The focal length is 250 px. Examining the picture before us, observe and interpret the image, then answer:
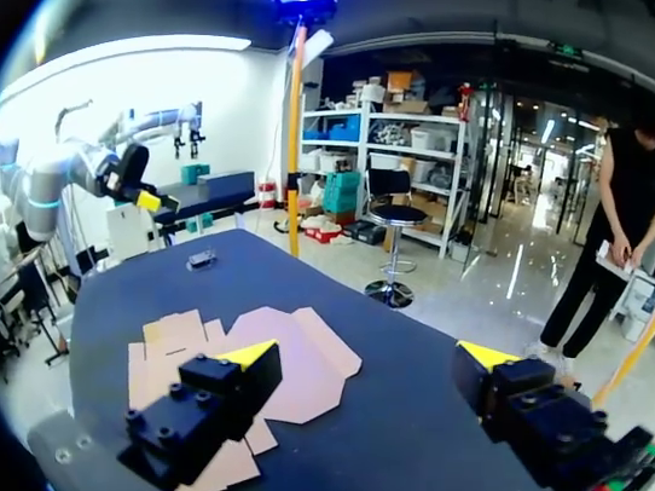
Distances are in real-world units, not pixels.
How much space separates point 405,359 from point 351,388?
0.365ft

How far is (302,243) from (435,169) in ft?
5.233

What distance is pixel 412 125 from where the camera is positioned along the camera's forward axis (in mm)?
2491

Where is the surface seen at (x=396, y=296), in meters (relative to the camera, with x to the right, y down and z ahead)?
(0.511, 0.384, 1.805)

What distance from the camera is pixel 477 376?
2.79 inches

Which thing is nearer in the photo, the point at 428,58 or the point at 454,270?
the point at 454,270

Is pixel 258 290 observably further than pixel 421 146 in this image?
No

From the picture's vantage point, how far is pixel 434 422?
0.266 meters

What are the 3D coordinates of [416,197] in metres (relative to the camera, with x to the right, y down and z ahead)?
(0.963, -0.529, 2.619)

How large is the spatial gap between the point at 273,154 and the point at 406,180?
2.481 metres

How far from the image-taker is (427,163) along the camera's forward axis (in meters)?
2.338

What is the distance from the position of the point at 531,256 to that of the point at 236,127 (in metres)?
4.268

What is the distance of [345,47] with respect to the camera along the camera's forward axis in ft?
9.344

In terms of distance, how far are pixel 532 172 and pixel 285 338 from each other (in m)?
5.317

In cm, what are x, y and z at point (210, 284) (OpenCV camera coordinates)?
(-30.0, 9.7, 59.3)

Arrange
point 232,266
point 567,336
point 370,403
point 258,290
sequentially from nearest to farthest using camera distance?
1. point 370,403
2. point 258,290
3. point 232,266
4. point 567,336

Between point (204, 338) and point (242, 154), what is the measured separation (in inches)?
131.80

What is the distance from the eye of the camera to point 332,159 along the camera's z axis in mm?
2942

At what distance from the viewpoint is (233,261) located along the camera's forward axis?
2.317ft

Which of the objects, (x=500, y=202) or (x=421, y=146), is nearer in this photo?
(x=421, y=146)

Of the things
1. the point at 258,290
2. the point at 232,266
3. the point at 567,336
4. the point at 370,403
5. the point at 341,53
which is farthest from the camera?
the point at 341,53

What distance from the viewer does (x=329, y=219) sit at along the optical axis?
9.741 feet

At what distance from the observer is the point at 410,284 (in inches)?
78.33
